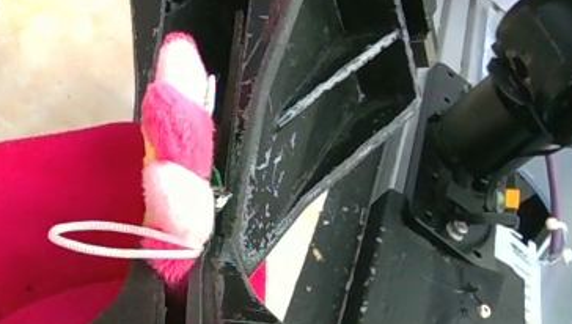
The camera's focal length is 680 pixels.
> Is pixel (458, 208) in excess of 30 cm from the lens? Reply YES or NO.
YES
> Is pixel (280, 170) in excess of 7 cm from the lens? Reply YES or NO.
YES
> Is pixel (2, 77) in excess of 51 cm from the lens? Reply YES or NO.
NO
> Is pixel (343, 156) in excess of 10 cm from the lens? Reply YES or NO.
YES
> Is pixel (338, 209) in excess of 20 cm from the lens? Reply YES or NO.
YES
